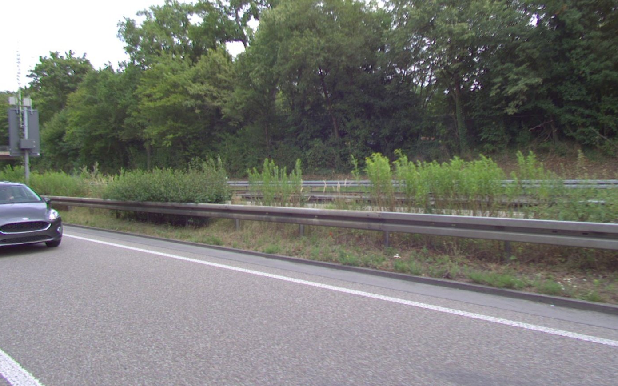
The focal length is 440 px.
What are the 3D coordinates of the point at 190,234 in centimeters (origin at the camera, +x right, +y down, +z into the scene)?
(-277, 94, 1044)

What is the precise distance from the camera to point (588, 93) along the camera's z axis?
21324 mm

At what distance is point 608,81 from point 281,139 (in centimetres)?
2356

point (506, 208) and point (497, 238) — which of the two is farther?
point (506, 208)

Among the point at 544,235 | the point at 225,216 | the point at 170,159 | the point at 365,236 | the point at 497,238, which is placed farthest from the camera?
the point at 170,159

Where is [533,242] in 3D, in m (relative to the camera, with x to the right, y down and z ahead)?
(2.95, 0.63, 5.86)

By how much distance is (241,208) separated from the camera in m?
9.46

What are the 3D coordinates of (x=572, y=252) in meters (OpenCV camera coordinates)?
(3.59, 0.78, 6.08)

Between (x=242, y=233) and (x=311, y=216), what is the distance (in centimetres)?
218

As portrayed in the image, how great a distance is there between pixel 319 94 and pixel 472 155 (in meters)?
13.0

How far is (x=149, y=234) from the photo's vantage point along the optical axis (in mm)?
11240

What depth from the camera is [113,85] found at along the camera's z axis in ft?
144

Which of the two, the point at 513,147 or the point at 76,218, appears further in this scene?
the point at 513,147

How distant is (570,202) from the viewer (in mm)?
6140

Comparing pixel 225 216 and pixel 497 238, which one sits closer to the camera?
pixel 497 238

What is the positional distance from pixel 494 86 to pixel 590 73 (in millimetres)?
4493

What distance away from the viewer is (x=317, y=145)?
3134cm

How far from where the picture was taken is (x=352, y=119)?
29333mm

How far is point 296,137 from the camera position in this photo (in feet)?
114

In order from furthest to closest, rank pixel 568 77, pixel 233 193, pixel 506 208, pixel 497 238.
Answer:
pixel 568 77 > pixel 233 193 > pixel 506 208 > pixel 497 238

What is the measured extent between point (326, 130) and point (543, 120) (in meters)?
14.3

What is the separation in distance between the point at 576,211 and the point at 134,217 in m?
12.0

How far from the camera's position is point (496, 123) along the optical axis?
24284 mm
